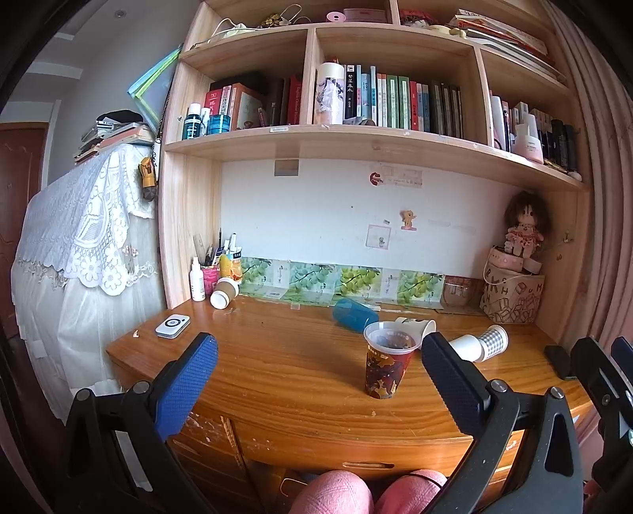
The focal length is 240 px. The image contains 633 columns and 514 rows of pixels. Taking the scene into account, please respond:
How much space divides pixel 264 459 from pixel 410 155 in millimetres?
756

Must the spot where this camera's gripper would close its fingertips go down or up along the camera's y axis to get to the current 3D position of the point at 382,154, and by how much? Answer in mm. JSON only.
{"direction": "up", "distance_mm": 323}

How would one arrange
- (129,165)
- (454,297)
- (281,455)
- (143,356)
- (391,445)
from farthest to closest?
1. (454,297)
2. (129,165)
3. (143,356)
4. (281,455)
5. (391,445)

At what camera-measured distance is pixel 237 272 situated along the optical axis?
2.566 feet

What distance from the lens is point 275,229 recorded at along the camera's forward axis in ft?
2.62

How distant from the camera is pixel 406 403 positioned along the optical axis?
33.2 centimetres

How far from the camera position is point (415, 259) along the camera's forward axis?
73.6 centimetres

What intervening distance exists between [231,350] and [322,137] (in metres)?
0.48

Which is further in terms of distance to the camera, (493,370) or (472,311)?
(472,311)

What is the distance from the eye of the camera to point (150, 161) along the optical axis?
1.609 feet

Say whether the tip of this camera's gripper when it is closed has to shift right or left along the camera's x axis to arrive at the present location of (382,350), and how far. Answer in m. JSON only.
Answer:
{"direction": "right", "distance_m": 0.091}

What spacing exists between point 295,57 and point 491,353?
2.885 ft

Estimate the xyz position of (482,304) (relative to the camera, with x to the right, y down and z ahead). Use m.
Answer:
(0.561, 0.138, 0.682)

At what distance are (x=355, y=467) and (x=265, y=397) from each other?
20.5 centimetres

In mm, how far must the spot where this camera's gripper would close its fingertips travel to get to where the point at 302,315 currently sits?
525

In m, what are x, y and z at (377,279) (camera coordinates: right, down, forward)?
(0.195, 0.050, 0.773)

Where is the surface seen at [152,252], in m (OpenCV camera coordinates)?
(-0.490, -0.034, 0.604)

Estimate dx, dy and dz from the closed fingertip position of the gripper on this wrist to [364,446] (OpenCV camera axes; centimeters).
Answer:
(6.7, 22.3, 13.9)

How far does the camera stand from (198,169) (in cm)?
65.0

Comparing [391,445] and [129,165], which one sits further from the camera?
[129,165]

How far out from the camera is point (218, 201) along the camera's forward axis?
2.611 ft

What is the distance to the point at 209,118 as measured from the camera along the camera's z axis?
54.5 cm

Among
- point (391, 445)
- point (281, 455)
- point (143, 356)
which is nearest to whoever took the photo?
point (391, 445)

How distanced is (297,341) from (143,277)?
1.597ft

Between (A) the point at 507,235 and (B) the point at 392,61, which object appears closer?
(B) the point at 392,61

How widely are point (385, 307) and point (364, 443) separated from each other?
0.48 metres

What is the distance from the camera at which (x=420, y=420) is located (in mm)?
290
